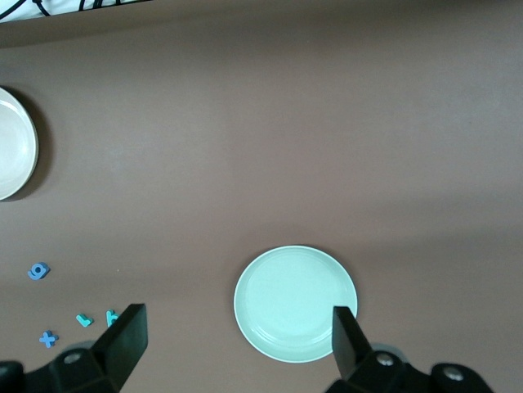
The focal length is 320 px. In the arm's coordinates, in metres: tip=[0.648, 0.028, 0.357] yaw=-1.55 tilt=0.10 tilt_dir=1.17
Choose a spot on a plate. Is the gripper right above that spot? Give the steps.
Plate: pixel (288, 292)
Spot straight below the gripper: (274, 217)
Gap right in the image ≈ 0.020 m
Gap up in the image ≈ -0.126 m
Image right, in the arm's axes = (cos(yaw), sin(yaw)) = (cos(-1.55), sin(-1.55)) = (0.021, -1.000)
Image up, in the arm's axes = (-sin(yaw), cos(yaw)) = (1.000, 0.021)
Move = gap right · image right + gap up · image up = 0.020 · (0.021, -1.000) + (-0.126) · (1.000, 0.021) = (-0.126, -0.023) m
Goal = tip + move = (0.648, 0.028) + (-0.126, -0.023) = (0.522, 0.005) m
Length of the move = √((-0.126)² + (-0.023)²) = 0.128 m
Lined up (within 0.02 m)? 0.128 ≥ 0.02, so no
